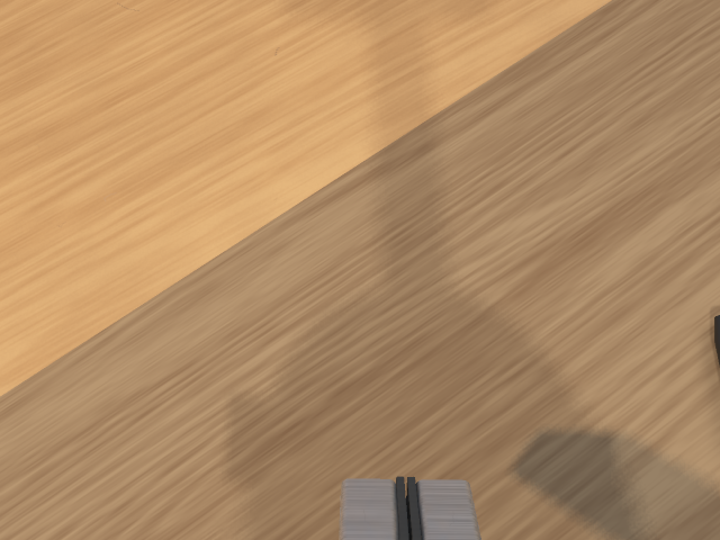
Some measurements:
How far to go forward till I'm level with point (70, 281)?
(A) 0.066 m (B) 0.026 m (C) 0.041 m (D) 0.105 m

(D)

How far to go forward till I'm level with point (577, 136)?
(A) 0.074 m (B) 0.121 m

(B)

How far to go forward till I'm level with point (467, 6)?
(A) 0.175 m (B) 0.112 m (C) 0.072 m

(A)

